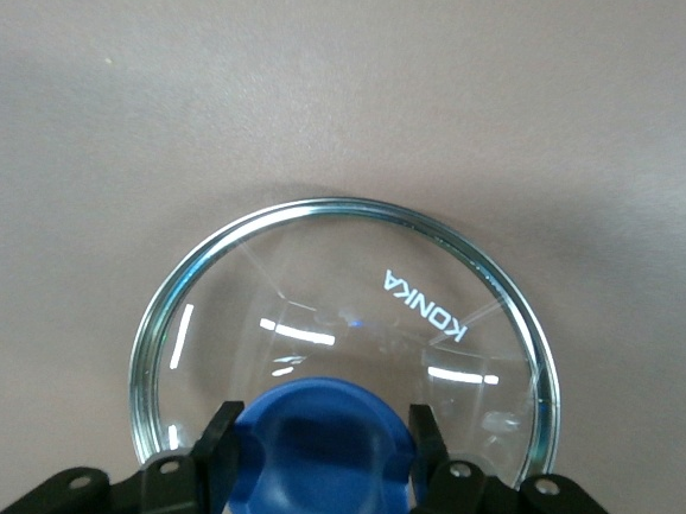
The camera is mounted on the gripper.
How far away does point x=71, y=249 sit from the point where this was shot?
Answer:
230mm
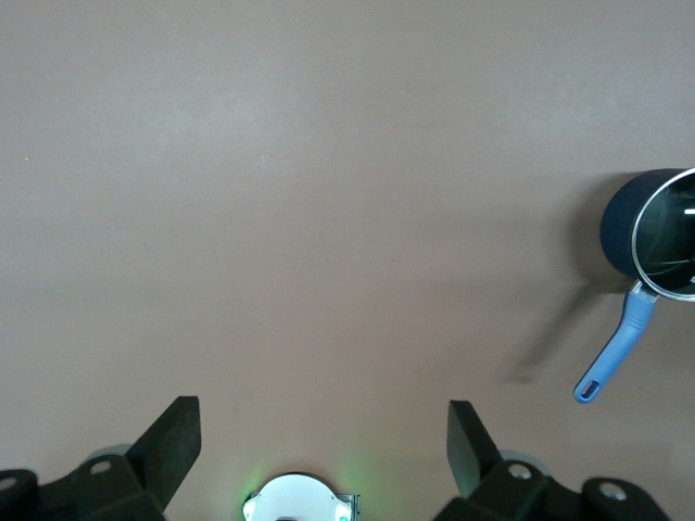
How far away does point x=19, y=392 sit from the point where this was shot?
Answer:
712mm
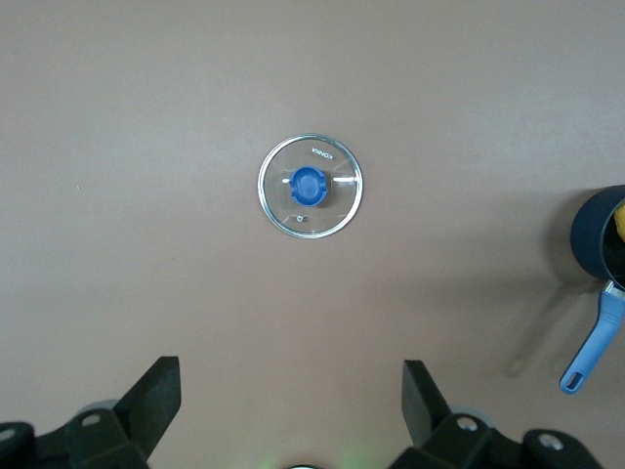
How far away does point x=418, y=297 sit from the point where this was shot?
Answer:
652mm
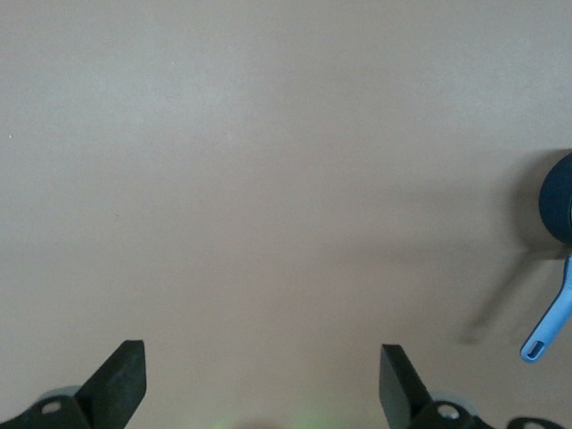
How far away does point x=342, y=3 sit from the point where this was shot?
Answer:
577mm
